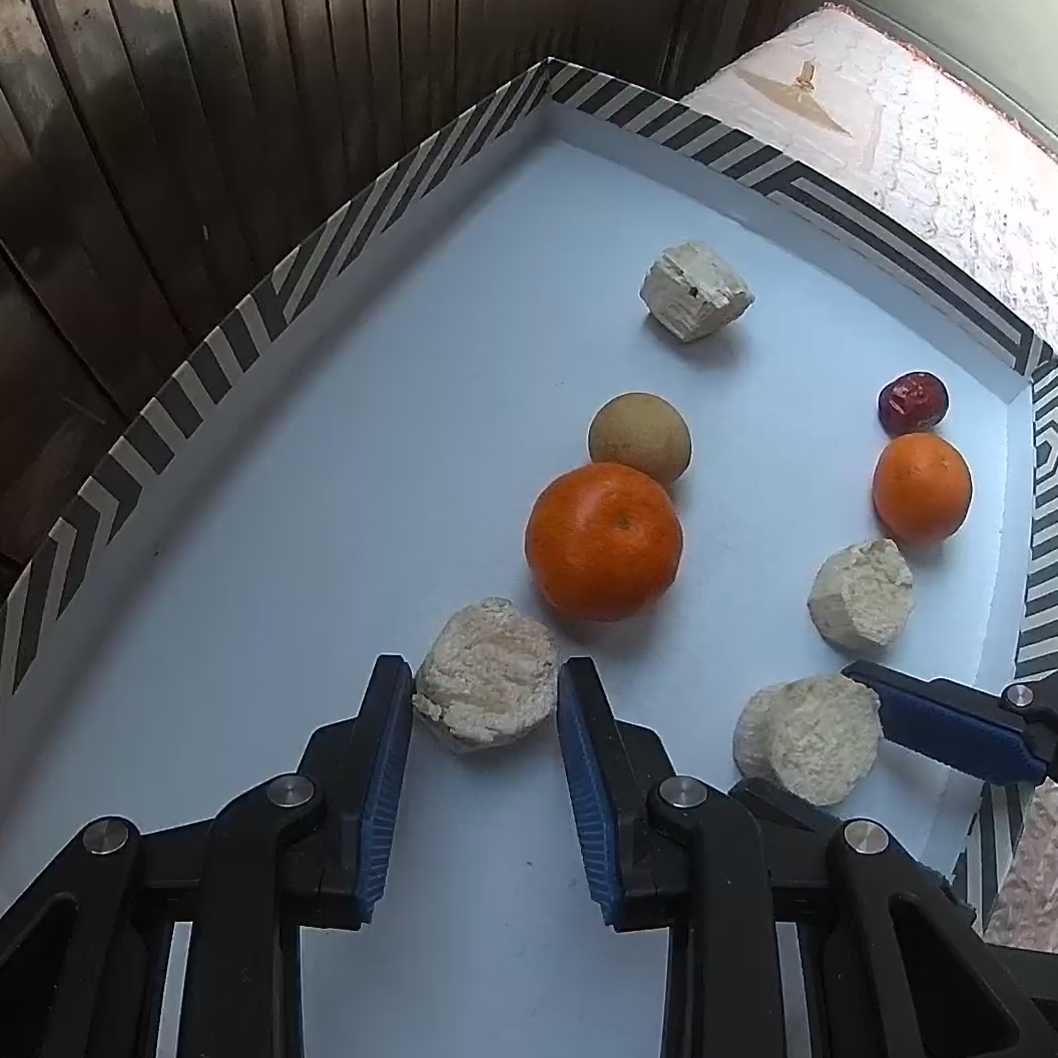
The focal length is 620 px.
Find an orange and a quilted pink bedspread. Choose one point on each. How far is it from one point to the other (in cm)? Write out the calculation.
Orange: pixel (602, 543), depth ≈ 12.0 cm
Quilted pink bedspread: pixel (865, 141), depth ≈ 24.2 cm
Offset in the image plane ≈ 28.9 cm
Depth offset = 24.2 − 12.0 = 12.2 cm
Straight-line distance = √(offset in the image plane² + depth offset²) = √(28.9² + 12.2²) = 31.4 cm
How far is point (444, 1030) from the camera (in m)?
0.106
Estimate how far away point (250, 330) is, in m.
0.134
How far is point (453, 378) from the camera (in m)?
0.164
